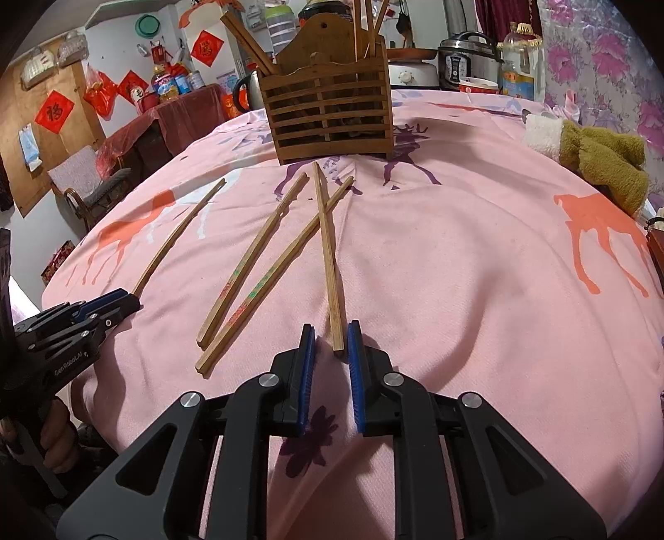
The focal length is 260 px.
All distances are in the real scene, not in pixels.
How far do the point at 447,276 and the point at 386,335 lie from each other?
51 mm

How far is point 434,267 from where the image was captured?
14.2 cm

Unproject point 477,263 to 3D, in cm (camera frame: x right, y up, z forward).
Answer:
(8.7, 0.1, 13.6)

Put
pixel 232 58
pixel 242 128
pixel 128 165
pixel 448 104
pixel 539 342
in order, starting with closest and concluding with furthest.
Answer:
pixel 539 342, pixel 448 104, pixel 242 128, pixel 128 165, pixel 232 58

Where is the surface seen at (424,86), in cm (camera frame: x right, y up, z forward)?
(32.1, 62.5, 68.3)

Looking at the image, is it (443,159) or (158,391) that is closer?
(158,391)

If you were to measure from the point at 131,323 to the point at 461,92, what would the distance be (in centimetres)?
80.6

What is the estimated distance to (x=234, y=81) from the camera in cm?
184.0

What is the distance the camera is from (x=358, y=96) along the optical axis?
22.6 cm

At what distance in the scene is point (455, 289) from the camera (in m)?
0.13

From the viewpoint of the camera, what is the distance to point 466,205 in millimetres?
177

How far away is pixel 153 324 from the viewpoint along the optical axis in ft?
0.49

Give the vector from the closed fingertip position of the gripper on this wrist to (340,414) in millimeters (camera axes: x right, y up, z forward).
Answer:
(2, -25, -36)

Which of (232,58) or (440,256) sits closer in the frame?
(440,256)

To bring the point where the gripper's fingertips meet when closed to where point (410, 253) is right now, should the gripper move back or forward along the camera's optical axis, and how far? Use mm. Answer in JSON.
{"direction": "forward", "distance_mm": 26}

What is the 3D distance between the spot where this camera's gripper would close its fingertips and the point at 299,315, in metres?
0.02

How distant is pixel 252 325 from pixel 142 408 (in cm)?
9.1

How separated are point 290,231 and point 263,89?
19.0 centimetres

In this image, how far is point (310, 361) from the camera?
9.3 cm

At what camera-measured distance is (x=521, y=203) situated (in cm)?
16.7

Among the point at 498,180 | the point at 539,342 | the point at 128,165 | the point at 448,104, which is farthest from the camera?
the point at 128,165

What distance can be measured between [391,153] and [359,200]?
9.5 cm

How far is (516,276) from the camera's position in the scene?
0.406 ft

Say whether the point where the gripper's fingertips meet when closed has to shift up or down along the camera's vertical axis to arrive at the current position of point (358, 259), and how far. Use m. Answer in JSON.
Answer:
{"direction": "up", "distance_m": 0.041}

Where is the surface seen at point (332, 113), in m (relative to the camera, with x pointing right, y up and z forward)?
(0.000, 0.168, 0.245)

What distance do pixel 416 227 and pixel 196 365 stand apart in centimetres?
16.5

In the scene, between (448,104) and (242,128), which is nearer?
(448,104)
